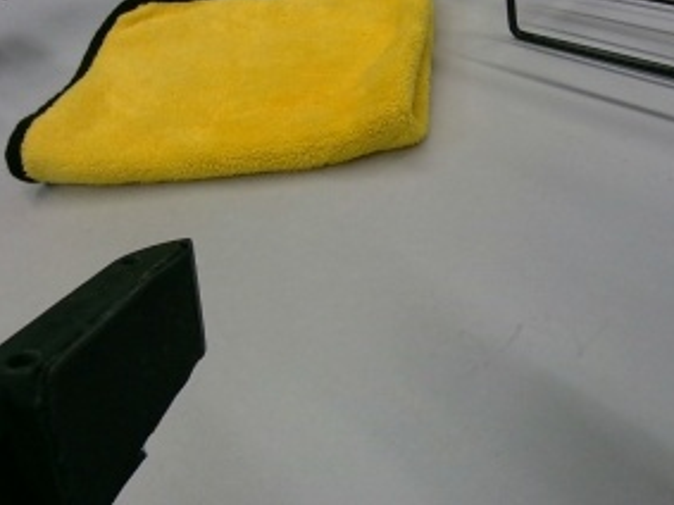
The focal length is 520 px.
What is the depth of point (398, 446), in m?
0.142
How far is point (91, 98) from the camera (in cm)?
27.0
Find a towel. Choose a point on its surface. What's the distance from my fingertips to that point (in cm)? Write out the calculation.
Where the fingertips would meet: pixel (444, 249), depth ≈ 11.2 cm
Towel: pixel (239, 82), depth ≈ 25.7 cm
Forward = object depth - fingertip depth = 25.7 - 11.2 = 14.5 cm
Right of the fingertips ≈ -9.1 cm
Down from the fingertips ≈ -7.4 cm
Straight-line distance = √(forward² + right² + down²) = √(14.5² + (-9.1)² + (-7.4)²) = 18.6 cm
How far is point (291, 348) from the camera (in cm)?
16.9
